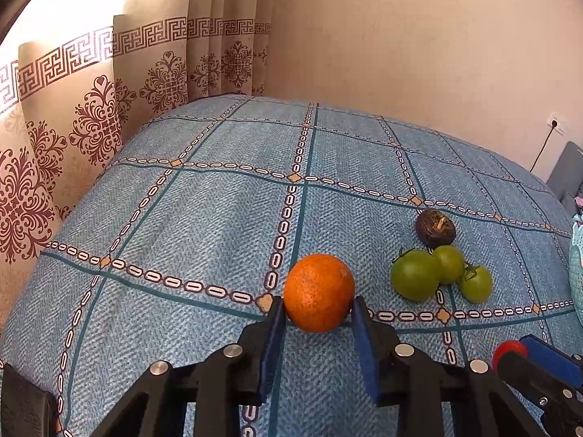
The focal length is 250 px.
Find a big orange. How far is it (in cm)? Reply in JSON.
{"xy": [320, 286], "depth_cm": 10.7}
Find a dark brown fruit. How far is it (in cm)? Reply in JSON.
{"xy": [435, 229], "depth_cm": 19.2}
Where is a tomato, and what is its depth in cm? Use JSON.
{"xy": [507, 346], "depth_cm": 10.6}
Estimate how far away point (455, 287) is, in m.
0.178
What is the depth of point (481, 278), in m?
0.155
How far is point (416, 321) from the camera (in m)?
0.153
